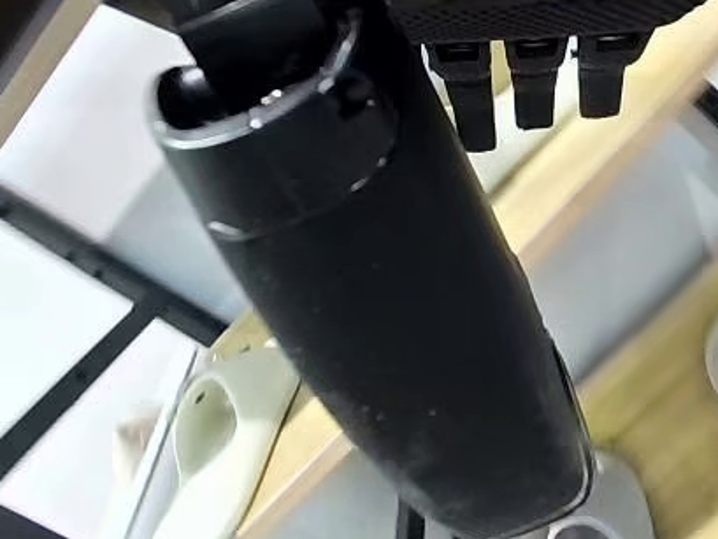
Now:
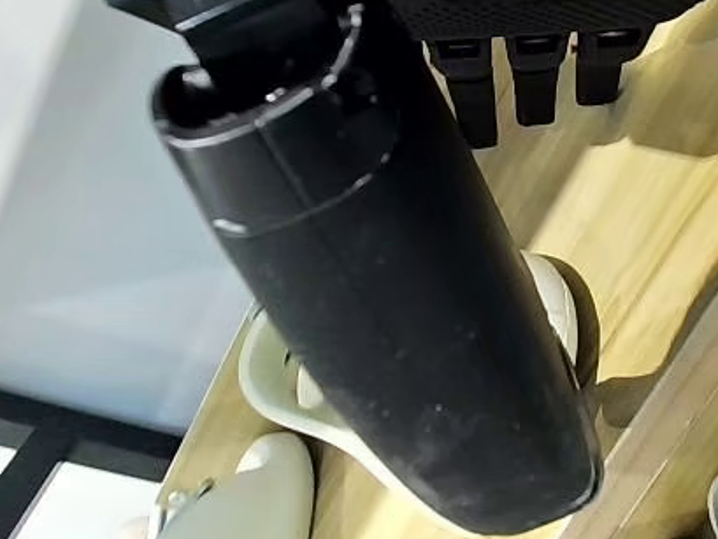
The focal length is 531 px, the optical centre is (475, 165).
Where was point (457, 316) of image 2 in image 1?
on the gripper
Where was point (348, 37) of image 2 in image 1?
on the gripper
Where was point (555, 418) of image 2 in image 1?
on the gripper
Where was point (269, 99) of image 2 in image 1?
on the gripper
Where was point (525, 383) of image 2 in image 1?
on the gripper
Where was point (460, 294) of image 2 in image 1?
on the gripper
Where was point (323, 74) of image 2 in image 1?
on the gripper
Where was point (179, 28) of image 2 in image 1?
on the gripper
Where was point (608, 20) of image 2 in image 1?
on the gripper
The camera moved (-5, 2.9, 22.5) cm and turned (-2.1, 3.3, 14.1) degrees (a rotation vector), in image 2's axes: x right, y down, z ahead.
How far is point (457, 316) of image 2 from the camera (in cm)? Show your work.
Match in image 1: it moves with the camera, so can't triangulate
Depth by eye ≈ 6.9 cm
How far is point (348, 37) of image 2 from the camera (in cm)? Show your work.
Match in image 1: it moves with the camera, so can't triangulate
Depth by eye ≈ 5.5 cm
